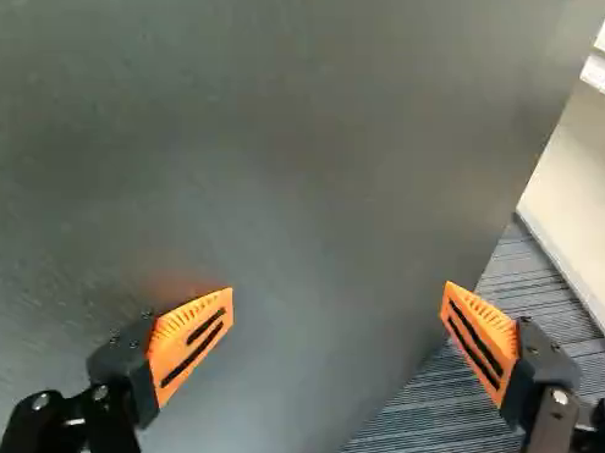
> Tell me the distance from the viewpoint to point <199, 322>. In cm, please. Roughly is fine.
Roughly 16 centimeters.
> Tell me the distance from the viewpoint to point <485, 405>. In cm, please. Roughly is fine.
Roughly 80 centimeters.
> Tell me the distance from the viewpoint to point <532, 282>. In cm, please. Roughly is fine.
Roughly 100 centimeters.
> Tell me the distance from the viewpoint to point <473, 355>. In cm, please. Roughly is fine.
Roughly 14 centimeters.
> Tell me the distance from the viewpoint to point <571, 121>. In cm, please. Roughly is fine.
Roughly 93 centimeters.
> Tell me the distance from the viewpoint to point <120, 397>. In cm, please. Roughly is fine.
Roughly 11 centimeters.
